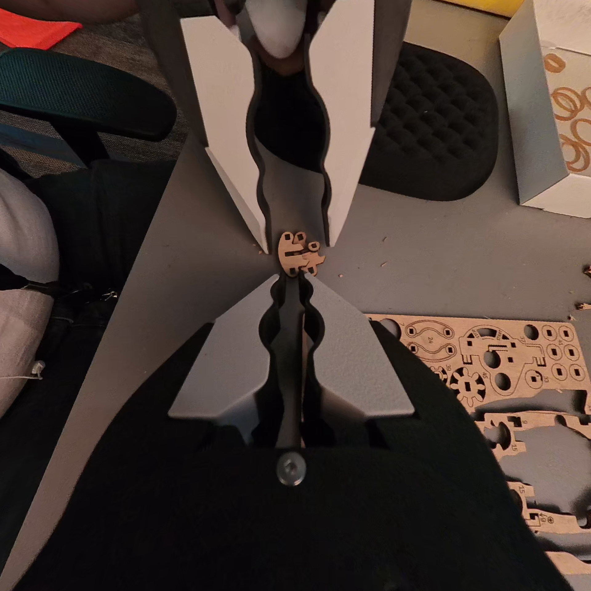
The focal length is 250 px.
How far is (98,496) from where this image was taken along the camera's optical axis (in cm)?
5.0

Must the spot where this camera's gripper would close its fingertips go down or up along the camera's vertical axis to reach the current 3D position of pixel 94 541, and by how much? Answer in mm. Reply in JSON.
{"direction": "down", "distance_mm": 54}

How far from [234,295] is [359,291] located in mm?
79

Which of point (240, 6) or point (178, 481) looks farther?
point (240, 6)

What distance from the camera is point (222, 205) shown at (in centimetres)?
16.6

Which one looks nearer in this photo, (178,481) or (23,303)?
(178,481)

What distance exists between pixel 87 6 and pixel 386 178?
0.249 metres

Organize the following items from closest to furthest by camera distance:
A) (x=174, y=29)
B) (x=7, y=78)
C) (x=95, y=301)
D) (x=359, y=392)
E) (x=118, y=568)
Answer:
(x=118, y=568) → (x=359, y=392) → (x=174, y=29) → (x=95, y=301) → (x=7, y=78)

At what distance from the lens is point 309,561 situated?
0.039 meters

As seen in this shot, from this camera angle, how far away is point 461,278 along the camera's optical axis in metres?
0.169

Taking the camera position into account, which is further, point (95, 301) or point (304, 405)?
point (95, 301)

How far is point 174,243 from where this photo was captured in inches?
6.12

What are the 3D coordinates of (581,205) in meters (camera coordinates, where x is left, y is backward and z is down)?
(-0.205, -0.178, -0.065)

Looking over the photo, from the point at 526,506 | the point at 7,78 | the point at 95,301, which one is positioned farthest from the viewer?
the point at 7,78

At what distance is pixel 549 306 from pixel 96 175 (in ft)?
1.532

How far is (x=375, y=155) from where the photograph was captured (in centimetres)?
16.6

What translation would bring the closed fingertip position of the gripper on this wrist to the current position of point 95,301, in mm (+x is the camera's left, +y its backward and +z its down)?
(207, -106, 19)

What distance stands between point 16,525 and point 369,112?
1.314 feet

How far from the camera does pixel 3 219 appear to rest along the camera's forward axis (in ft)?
0.675

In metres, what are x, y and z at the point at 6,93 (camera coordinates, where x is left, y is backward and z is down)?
(0.344, -0.295, -0.241)

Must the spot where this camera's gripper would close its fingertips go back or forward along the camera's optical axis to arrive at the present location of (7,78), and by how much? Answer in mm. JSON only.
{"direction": "forward", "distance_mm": 146}

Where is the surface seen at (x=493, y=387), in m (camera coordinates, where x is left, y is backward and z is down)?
(-0.119, -0.148, 0.055)

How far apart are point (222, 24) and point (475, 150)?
0.572 feet

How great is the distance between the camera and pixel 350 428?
6.0cm

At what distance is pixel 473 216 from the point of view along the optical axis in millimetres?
182

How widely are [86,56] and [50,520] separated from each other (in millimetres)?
1641

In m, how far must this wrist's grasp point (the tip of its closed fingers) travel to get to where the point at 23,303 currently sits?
0.239
